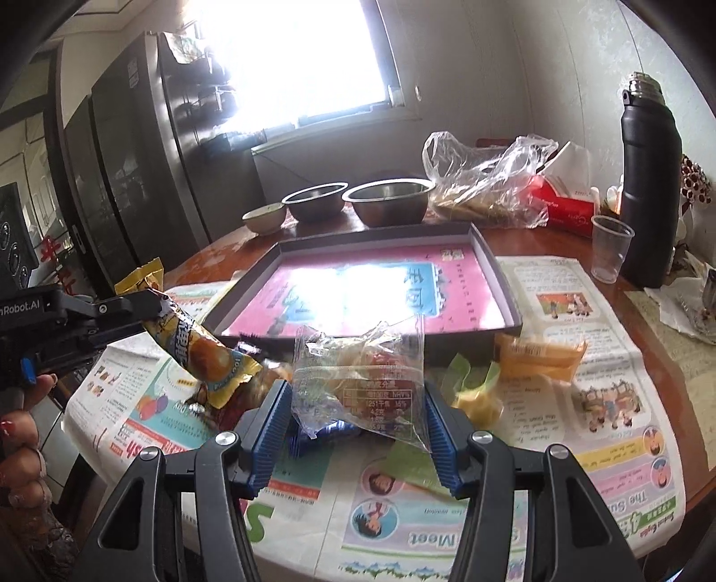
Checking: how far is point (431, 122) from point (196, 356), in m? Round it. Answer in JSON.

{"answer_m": 1.45}

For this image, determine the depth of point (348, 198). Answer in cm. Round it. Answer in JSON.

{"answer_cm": 45}

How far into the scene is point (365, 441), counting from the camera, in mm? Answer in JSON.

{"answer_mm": 175}

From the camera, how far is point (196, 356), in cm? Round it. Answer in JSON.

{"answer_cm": 14}

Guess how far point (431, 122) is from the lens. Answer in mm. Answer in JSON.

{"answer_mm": 1097}

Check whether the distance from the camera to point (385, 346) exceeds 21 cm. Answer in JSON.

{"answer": false}

